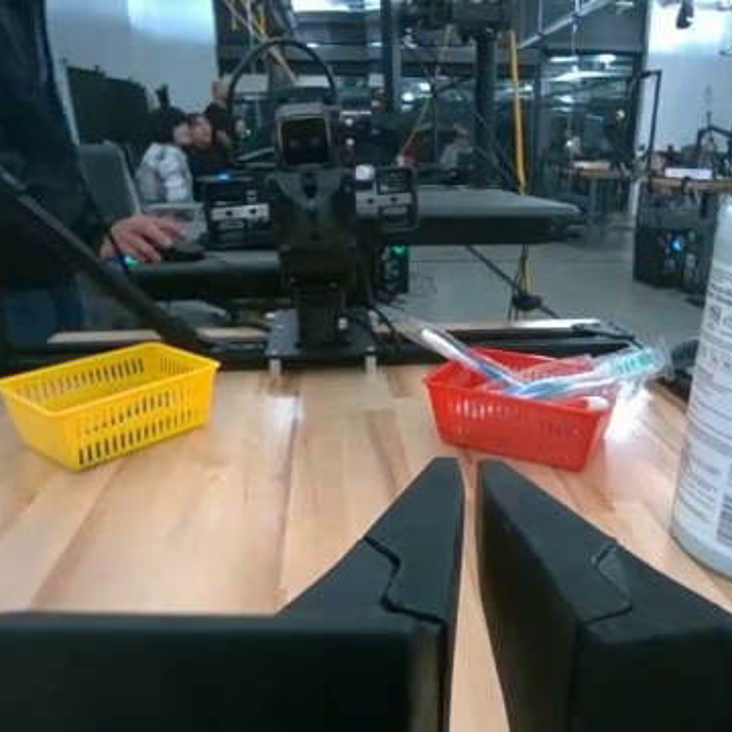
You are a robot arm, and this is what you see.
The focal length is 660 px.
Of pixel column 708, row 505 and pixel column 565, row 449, pixel column 708, row 505 is higher.
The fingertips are 198 mm off the work surface.
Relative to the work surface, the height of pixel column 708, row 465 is 67 mm.
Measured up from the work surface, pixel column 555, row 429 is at 35 mm.
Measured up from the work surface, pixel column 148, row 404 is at 38 mm.
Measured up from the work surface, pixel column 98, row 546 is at 0 mm.
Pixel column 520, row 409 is 46 mm above the work surface.
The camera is 253 mm above the work surface.
